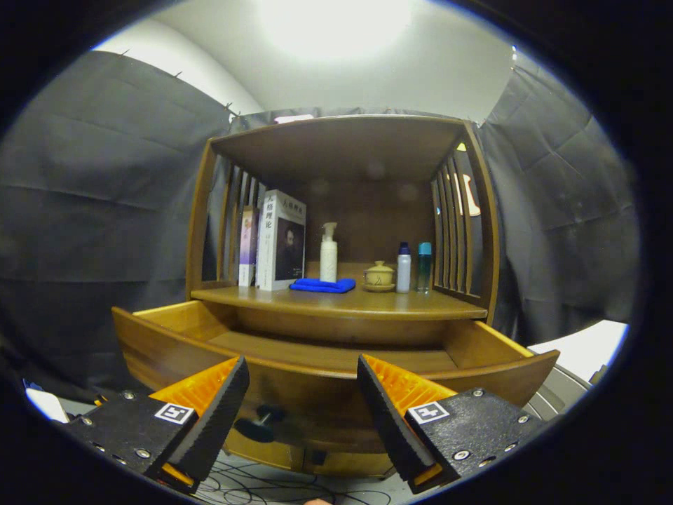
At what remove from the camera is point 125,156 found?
22.95 inches

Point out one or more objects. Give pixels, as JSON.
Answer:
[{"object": "countertop", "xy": [338, 303]}, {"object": "dark round knob", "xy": [257, 426]}]

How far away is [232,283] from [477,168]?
0.599 meters

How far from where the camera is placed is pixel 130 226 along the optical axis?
655 millimetres

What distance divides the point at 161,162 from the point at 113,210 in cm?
38.0

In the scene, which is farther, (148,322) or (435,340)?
(435,340)

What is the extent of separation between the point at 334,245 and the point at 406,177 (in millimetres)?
322

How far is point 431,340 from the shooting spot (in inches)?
16.63

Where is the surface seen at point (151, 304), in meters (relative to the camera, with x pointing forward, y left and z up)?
(0.717, 0.771, -0.247)

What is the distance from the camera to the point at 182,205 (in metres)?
0.918

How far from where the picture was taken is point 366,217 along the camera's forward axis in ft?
2.295

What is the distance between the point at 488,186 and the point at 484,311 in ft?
0.717

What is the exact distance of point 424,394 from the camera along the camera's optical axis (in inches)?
3.35

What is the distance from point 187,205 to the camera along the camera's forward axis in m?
0.946

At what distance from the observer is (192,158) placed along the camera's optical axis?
0.974 metres

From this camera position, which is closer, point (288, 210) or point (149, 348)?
point (149, 348)

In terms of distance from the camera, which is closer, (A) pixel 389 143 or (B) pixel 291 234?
(A) pixel 389 143

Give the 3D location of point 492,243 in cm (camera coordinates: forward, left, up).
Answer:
(28.8, -23.7, 1.9)
